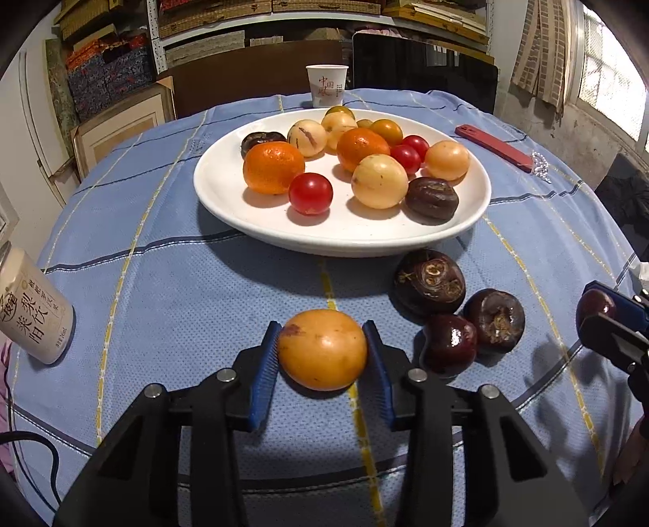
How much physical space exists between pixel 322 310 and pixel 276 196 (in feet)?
0.37

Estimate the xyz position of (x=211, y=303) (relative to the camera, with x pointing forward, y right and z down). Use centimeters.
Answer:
(14.2, -6.7, 2.2)

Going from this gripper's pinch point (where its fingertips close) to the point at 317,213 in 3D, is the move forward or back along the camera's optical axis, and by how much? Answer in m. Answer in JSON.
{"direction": "forward", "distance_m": 0.033}

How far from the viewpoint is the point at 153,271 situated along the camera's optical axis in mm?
157

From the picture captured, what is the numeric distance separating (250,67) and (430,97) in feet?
2.81

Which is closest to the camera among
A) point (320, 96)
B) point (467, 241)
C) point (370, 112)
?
point (467, 241)

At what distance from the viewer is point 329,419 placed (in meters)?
0.10

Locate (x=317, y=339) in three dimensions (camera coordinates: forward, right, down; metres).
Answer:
(0.098, -0.001, 0.029)

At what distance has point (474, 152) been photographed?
287mm

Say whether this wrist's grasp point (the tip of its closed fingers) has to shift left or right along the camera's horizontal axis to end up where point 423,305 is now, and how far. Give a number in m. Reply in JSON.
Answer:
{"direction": "right", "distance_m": 0.053}

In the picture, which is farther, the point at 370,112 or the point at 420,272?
the point at 370,112

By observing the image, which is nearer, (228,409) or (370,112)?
(228,409)

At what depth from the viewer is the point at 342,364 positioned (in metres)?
0.10

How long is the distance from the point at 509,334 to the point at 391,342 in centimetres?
6.8

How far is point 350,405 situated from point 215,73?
50.92 inches

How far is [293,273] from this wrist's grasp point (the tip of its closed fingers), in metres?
0.04

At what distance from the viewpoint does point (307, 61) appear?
88.4 centimetres

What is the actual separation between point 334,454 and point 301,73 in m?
1.31

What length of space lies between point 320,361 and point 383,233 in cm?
10.0

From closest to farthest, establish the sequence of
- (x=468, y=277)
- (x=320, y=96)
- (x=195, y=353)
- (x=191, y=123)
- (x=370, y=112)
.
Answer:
(x=195, y=353) < (x=468, y=277) < (x=370, y=112) < (x=320, y=96) < (x=191, y=123)

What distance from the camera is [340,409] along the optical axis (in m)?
0.10

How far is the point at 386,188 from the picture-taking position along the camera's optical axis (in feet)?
0.51

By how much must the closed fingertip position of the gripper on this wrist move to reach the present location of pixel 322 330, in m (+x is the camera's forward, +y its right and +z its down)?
(-0.030, 0.001, -0.009)

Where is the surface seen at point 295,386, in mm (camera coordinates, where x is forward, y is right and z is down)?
(112, -12, 58)

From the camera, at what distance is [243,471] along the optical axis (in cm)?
8.3

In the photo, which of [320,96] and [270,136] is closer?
[270,136]

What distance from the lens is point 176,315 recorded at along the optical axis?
0.445ft
